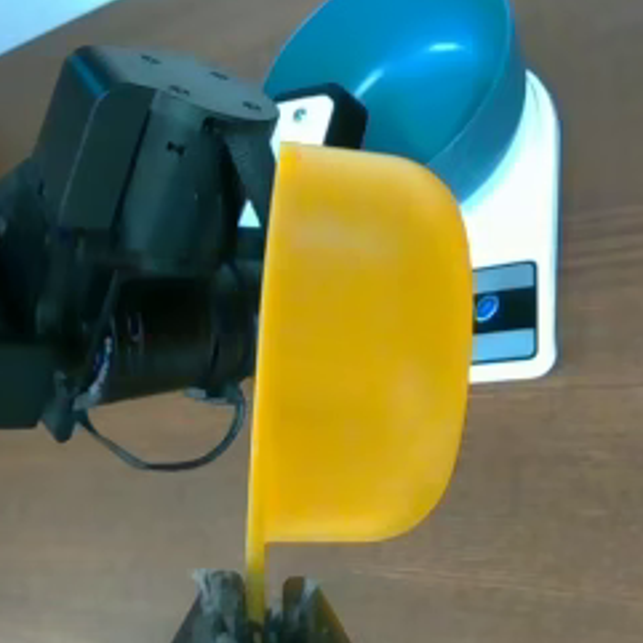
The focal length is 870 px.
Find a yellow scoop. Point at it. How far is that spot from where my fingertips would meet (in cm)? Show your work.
Where the fingertips would meet: at (271, 618), depth: about 9.5 cm
Yellow scoop: at (366, 262), depth: about 10.4 cm
Ahead = object depth - fingertip depth = 10.4 - 9.5 = 0.9 cm
Right of the fingertips: about 1.1 cm
Down from the fingertips: about -3.9 cm
Distance = sqrt(ahead^2 + right^2 + down^2) = sqrt(0.9^2 + 1.1^2 + (-3.9)^2) = 4.2 cm
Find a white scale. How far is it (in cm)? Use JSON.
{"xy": [513, 204], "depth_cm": 49.2}
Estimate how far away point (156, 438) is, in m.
0.61
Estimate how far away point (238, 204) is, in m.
0.29
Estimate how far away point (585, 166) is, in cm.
50.1
